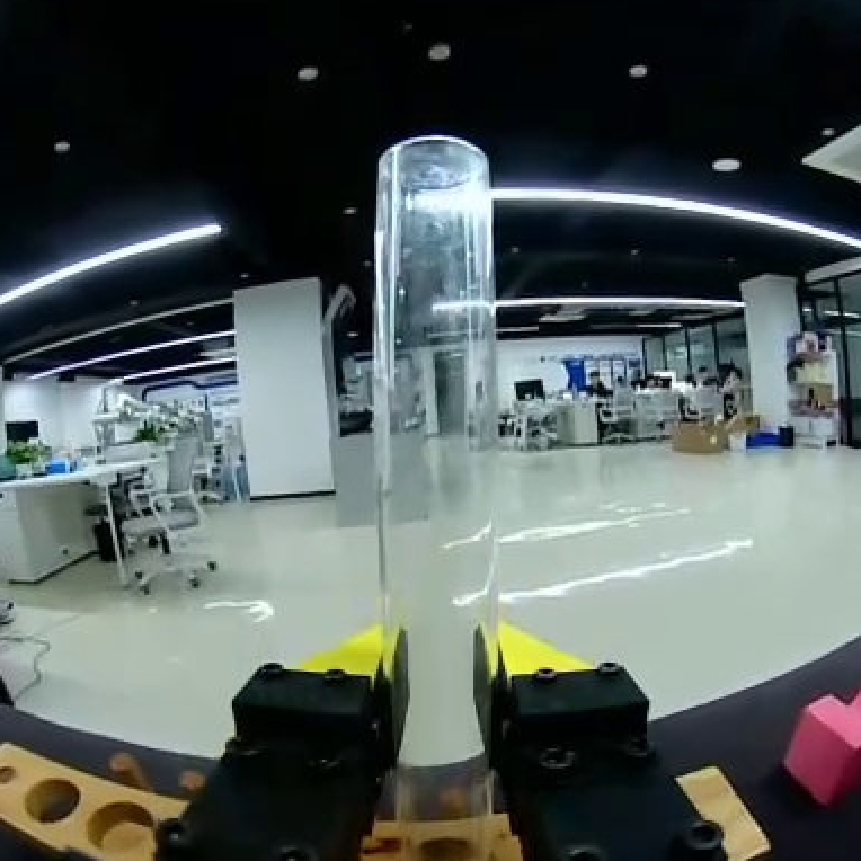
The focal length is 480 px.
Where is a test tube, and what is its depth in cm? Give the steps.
Location: (436, 436)
Opposite edges: (379, 519), (492, 519)
Span in the image = 492 − 379 = 113 px
Physical span ≈ 2.2 cm
Distance = focal length × physical span ÷ span in the image = 480 × 2.2 ÷ 113 = 9.3 cm
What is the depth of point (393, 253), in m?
0.091
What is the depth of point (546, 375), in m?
5.364
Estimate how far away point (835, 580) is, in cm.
179.3
